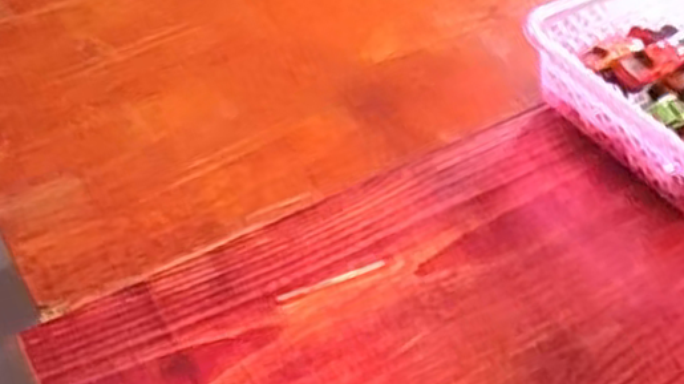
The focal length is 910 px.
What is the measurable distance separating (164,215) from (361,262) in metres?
0.144

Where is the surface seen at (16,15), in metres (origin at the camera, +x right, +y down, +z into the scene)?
(-0.292, -0.158, 0.798)

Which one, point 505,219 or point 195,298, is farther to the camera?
point 505,219

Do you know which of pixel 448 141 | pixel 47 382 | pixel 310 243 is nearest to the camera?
pixel 47 382

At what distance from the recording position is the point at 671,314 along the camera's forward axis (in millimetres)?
621

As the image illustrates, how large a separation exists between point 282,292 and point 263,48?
0.269 m

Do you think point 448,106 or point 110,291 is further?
point 448,106

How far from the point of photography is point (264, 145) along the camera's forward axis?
70.6cm

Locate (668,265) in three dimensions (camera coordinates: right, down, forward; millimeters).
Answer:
(224, 48, 644)

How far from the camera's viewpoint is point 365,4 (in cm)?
83.4

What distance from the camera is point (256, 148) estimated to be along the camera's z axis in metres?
0.703

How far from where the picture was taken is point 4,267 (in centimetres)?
122.7

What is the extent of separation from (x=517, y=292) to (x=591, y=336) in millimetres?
53

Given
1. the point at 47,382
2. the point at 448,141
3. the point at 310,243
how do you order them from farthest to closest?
1. the point at 448,141
2. the point at 310,243
3. the point at 47,382

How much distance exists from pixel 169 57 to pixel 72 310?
0.894 ft

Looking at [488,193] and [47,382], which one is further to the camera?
[488,193]

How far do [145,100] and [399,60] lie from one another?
0.218 meters

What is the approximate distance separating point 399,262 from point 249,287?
103 millimetres

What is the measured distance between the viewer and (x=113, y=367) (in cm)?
56.6

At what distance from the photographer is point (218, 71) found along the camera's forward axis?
773 mm

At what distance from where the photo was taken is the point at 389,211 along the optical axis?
26.20 inches

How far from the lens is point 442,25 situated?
2.698ft

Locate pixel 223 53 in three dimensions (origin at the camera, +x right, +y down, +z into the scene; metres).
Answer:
(-0.104, -0.121, 0.788)
